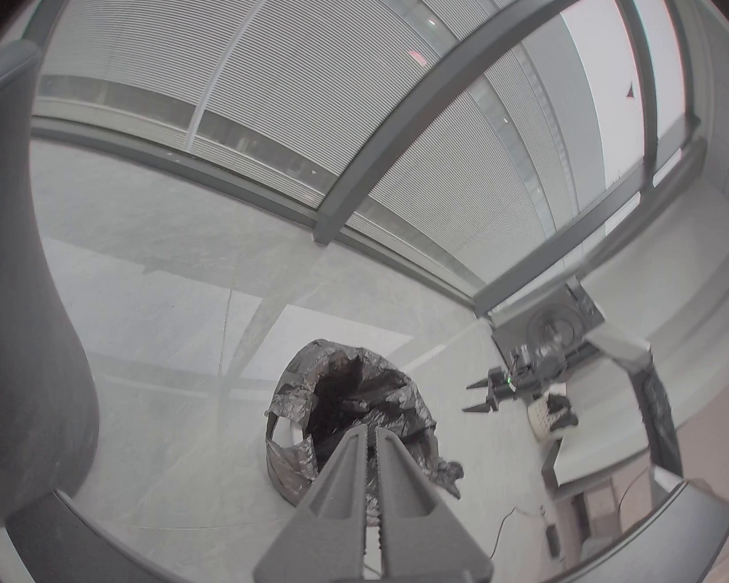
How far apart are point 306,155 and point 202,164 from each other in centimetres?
38.7

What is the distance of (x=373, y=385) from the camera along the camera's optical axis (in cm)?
34.1

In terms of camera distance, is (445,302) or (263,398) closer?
(263,398)

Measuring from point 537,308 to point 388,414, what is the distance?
179.6 cm

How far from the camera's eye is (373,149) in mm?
723

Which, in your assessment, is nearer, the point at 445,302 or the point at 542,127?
the point at 542,127

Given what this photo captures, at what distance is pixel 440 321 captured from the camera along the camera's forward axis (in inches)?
48.15

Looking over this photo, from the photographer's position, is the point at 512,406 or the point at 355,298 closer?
the point at 355,298

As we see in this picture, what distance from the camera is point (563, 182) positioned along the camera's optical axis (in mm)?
1020

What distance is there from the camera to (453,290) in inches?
62.90

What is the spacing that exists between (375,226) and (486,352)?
1.17m

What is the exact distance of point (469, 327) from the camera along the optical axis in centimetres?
151.5

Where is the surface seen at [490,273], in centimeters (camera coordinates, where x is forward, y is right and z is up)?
(160.7, 95.6, 15.0)

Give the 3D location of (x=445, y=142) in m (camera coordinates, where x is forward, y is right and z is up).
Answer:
(0.806, 0.321, 0.605)

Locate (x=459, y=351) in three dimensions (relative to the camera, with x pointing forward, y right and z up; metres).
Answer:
(1.160, 0.515, -0.321)

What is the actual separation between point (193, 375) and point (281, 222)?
0.65 meters

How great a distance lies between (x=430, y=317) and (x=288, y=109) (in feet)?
3.61

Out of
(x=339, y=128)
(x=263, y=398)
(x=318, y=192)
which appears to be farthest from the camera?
(x=318, y=192)

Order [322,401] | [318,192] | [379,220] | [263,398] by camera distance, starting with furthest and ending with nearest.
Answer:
[379,220] > [318,192] > [263,398] > [322,401]

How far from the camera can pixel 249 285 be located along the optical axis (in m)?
0.57

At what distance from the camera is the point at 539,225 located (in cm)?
128.4

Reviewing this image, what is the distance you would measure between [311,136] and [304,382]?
832 millimetres

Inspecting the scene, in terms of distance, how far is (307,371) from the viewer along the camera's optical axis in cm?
24.9
